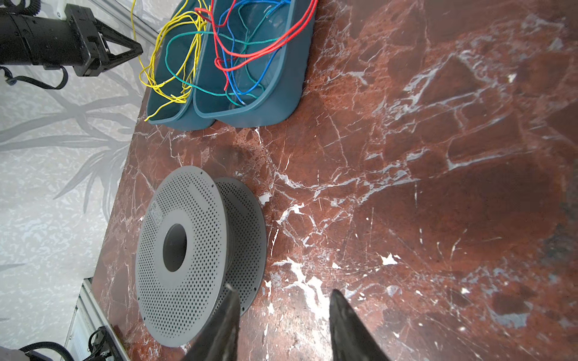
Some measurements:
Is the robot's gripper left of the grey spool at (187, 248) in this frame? No.
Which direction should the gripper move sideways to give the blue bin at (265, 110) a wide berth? right
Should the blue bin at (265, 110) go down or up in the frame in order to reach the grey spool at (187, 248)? down
